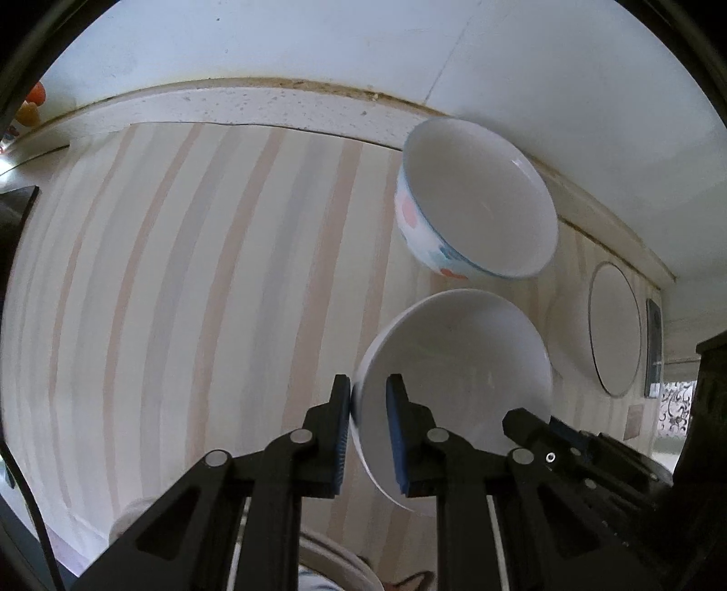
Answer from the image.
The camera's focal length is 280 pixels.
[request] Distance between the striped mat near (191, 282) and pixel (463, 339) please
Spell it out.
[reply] seventeen centimetres
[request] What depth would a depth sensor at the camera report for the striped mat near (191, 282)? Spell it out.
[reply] sixteen centimetres
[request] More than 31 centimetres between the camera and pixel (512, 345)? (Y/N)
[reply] N
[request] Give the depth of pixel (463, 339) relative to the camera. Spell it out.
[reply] fourteen centimetres
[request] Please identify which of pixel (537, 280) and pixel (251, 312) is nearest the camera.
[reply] pixel (251, 312)
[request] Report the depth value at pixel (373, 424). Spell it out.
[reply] thirteen centimetres
